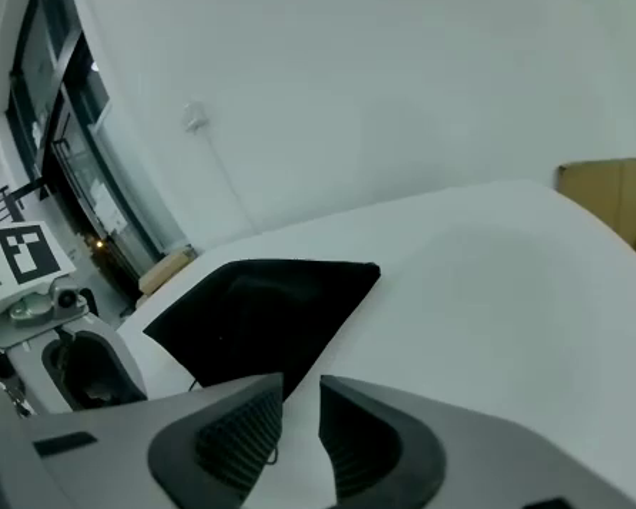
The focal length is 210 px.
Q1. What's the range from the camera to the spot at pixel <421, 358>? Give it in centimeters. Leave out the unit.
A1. 16.5

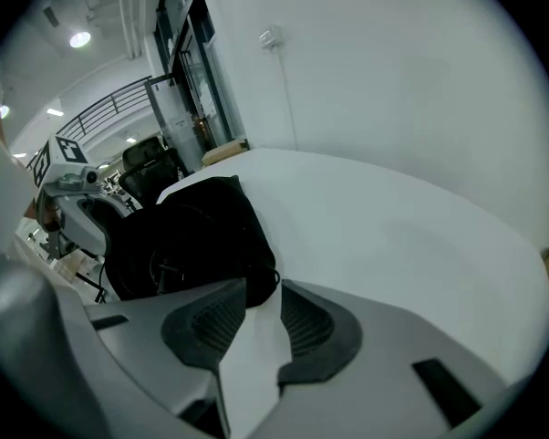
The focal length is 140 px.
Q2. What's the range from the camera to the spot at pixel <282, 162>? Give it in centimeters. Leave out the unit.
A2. 45.4

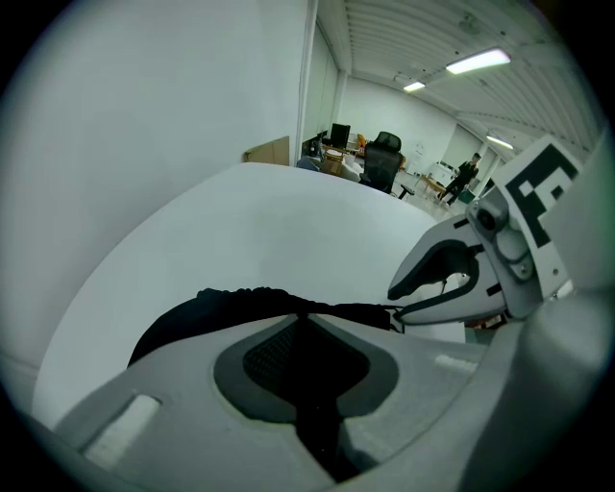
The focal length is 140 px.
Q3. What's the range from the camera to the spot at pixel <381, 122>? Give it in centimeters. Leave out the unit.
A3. 315.1

